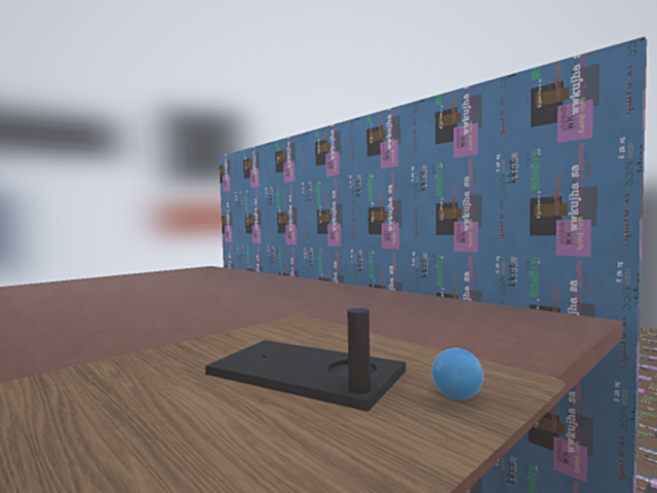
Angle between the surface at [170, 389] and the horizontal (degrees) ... 0 deg
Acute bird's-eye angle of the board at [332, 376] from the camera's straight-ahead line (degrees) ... 61 deg
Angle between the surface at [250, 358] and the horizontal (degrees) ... 0 deg
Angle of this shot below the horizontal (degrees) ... 3 deg
